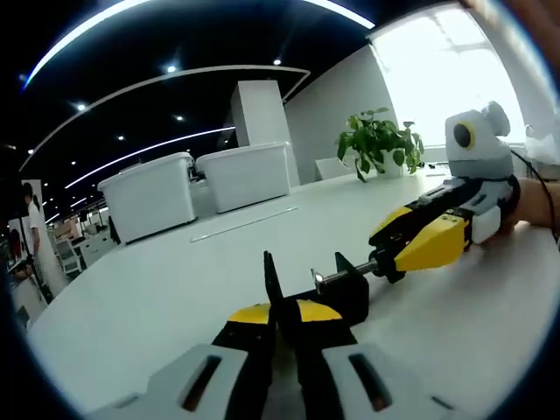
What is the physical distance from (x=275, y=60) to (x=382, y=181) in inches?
116.45

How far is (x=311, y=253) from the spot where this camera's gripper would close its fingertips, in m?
0.106

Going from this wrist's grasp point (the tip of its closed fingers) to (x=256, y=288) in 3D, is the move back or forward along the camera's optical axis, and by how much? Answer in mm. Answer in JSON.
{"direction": "forward", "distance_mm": 49}

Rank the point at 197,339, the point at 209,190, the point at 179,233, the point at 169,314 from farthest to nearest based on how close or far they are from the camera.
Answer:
the point at 209,190 → the point at 179,233 → the point at 169,314 → the point at 197,339

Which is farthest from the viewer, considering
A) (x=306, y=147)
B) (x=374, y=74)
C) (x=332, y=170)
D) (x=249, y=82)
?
(x=306, y=147)

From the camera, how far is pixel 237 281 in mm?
193

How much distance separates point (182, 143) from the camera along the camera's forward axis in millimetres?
4168

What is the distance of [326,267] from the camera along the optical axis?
0.184m

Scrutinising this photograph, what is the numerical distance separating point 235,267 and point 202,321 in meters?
0.103

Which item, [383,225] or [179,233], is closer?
[383,225]

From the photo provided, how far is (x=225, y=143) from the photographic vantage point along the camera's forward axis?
4.904m

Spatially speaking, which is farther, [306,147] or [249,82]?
[306,147]

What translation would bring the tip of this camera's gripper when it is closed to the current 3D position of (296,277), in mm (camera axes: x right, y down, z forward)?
(13, 14, 54)

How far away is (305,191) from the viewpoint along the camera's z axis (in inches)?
32.93

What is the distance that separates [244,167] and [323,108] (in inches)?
118.61

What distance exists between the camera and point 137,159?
3.529 meters

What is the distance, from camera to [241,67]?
221.3cm

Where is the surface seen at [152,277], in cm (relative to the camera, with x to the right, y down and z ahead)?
(-21.7, 10.5, 23.0)

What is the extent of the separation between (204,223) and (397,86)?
263.5 centimetres

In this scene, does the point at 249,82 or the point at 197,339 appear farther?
the point at 249,82

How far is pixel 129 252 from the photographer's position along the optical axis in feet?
1.405

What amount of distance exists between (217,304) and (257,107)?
3.110 m

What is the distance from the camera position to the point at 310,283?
0.162m

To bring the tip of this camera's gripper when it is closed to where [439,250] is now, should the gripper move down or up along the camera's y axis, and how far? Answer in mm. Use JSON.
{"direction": "up", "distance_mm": 28}

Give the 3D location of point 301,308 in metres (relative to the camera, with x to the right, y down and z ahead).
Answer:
(0.008, 0.051, 0.090)

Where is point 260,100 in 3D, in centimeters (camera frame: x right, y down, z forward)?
(-42.5, -189.4, 265.0)

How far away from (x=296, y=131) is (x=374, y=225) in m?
4.165
